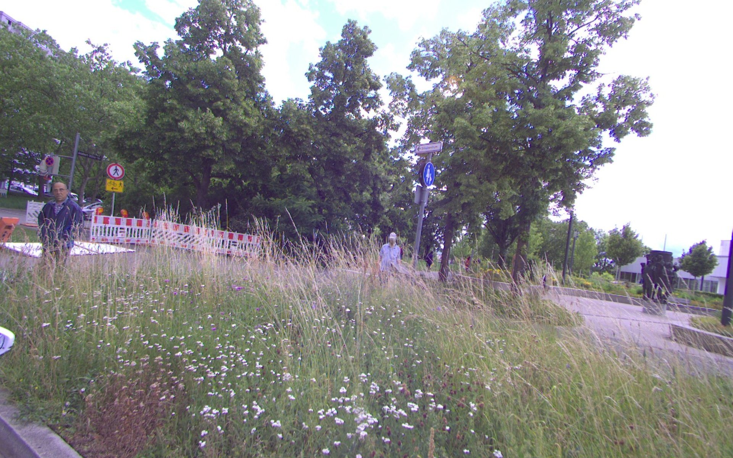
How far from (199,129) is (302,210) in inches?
191

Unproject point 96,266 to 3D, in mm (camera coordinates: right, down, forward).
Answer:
(-3588, 344, 4970)

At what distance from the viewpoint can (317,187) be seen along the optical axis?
18.5m

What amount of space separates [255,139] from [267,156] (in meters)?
1.36

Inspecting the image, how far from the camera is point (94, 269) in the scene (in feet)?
15.8

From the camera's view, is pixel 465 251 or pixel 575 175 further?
pixel 465 251

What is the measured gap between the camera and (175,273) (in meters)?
5.01

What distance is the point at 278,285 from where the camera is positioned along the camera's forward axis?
5558 mm

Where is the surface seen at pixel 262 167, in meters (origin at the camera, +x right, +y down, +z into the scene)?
(-4.86, -3.17, 17.36)

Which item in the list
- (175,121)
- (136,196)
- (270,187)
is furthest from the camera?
(136,196)

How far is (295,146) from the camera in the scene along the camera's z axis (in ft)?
58.8

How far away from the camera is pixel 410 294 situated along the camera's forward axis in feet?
16.9

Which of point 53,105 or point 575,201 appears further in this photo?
point 53,105

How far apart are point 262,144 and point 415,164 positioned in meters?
7.15

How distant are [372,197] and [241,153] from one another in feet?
22.6

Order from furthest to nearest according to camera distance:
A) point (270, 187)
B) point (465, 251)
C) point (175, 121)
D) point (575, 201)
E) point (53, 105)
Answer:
point (465, 251), point (53, 105), point (270, 187), point (175, 121), point (575, 201)

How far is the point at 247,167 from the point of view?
17.4 meters

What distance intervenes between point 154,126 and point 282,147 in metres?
6.11

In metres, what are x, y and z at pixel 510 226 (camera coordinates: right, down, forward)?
(10.89, -0.96, 28.92)

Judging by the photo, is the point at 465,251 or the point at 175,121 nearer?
the point at 175,121

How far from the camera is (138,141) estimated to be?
15.8 m

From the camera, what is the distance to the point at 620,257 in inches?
1234

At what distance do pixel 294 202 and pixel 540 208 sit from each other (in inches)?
383
